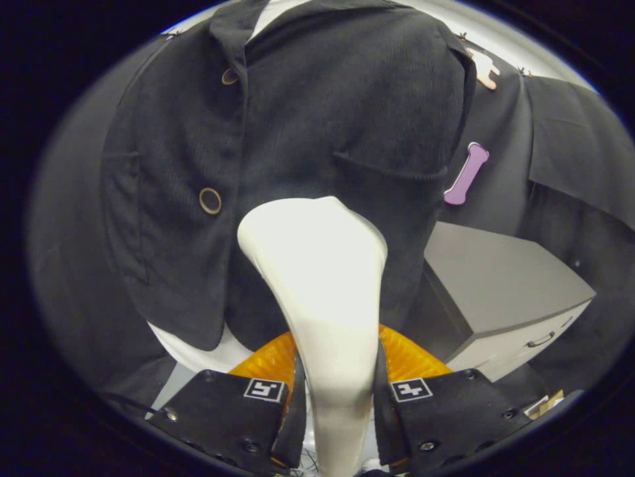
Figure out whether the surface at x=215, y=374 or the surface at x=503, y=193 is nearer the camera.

The surface at x=215, y=374

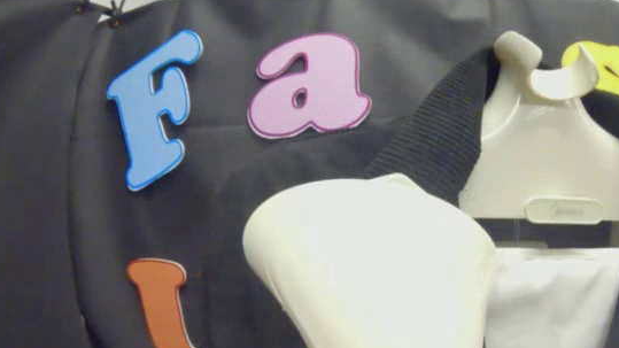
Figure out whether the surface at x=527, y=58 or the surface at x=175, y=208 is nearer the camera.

The surface at x=527, y=58

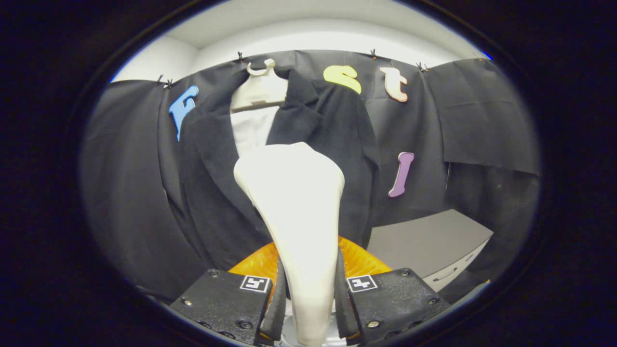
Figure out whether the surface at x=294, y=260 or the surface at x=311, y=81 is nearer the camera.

The surface at x=294, y=260

